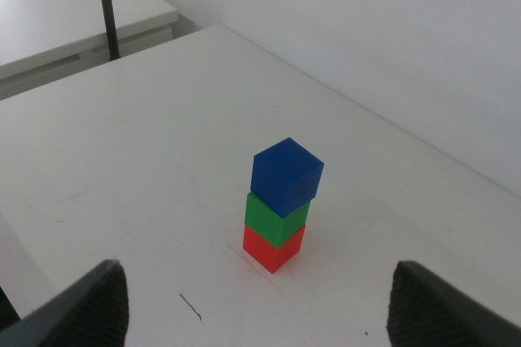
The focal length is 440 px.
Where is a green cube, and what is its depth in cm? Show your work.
Location: (275, 227)
Endpoints: (245, 216), (302, 226)
Span in pixels = √((302 - 245)² + (226 - 216)²) = 58 px
Real span ≈ 6.3 cm
Distance = focal length × real span / span in pixels = 440 × 6.3 / 58 = 47.8 cm
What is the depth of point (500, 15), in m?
0.545
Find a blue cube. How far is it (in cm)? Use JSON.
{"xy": [287, 173], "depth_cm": 41.8}
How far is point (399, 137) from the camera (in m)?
0.711
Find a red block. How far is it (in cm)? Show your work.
Location: (271, 256)
Endpoints: (244, 249), (299, 249)
Span in pixels = 299 - 244 = 55 px
Real span ≈ 6.6 cm
Distance = focal length × real span / span in pixels = 440 × 6.6 / 55 = 52.8 cm
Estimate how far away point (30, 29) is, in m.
0.834
